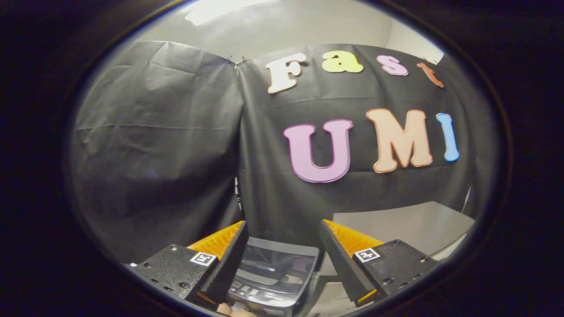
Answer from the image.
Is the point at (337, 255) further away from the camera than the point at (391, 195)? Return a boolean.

False

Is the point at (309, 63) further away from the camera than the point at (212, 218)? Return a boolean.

True

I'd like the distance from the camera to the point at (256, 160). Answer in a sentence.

In this image, the depth of the point at (256, 160) is roughly 0.633 metres.

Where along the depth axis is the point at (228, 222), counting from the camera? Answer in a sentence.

By my estimate, the point at (228, 222) is 0.575 metres from the camera.

